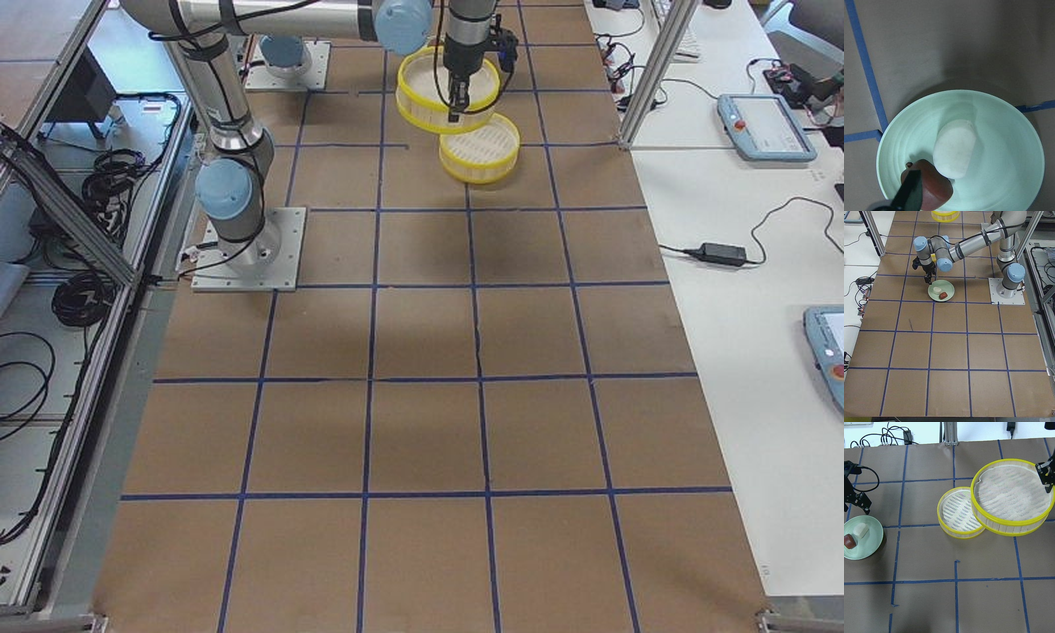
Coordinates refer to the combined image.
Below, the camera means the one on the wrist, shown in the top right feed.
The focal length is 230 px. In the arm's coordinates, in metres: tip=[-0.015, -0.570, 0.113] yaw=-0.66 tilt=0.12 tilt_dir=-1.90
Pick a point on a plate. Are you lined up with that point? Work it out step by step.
Plate: pixel (1010, 147)
Spot straight below the gripper: (979, 116)
Gap right in the image: about 0.040 m
Gap up in the image: about -0.043 m
Image right, in the arm's axes = (cos(yaw), sin(yaw)) = (cos(-0.66), sin(-0.66)) = (0.790, -0.613)
Image up, in the arm's axes = (-sin(yaw), cos(yaw)) = (0.613, 0.790)
Move = gap right * image right + gap up * image up = 0.040 * (0.790, -0.613) + (-0.043) * (0.613, 0.790) = (0.005, -0.058) m
New position = tip + move = (-0.015, -0.570) + (0.005, -0.058) = (-0.010, -0.628) m
Length of the move = sqrt(0.005^2 + (-0.058)^2) = 0.058 m
Lined up (within 0.02 m)? 0.058 >= 0.02, so no
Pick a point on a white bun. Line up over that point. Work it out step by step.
White bun: pixel (955, 149)
Spot straight below the gripper: (979, 116)
Gap right in the image: about -0.029 m
Gap up in the image: about -0.025 m
Image right, in the arm's axes = (cos(yaw), sin(yaw)) = (cos(-0.66), sin(-0.66)) = (0.790, -0.613)
Image up, in the arm's axes = (-sin(yaw), cos(yaw)) = (0.613, 0.790)
Move = gap right * image right + gap up * image up = -0.029 * (0.790, -0.613) + (-0.025) * (0.613, 0.790) = (-0.038, -0.002) m
New position = tip + move = (-0.015, -0.570) + (-0.038, -0.002) = (-0.053, -0.572) m
Length of the move = sqrt((-0.038)^2 + (-0.002)^2) = 0.038 m
Lined up before moving (within 0.02 m)? 0.038 >= 0.02, so no
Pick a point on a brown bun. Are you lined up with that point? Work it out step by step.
Brown bun: pixel (929, 189)
Spot straight below the gripper: (979, 116)
Gap right in the image: about -0.061 m
Gap up in the image: about -0.073 m
Image right, in the arm's axes = (cos(yaw), sin(yaw)) = (cos(-0.66), sin(-0.66)) = (0.790, -0.613)
Image up, in the arm's axes = (-sin(yaw), cos(yaw)) = (0.613, 0.790)
Move = gap right * image right + gap up * image up = -0.061 * (0.790, -0.613) + (-0.073) * (0.613, 0.790) = (-0.093, -0.020) m
New position = tip + move = (-0.015, -0.570) + (-0.093, -0.020) = (-0.108, -0.590) m
Length of the move = sqrt((-0.093)^2 + (-0.020)^2) = 0.095 m
Lined up (within 0.02 m)? 0.095 >= 0.02, so no
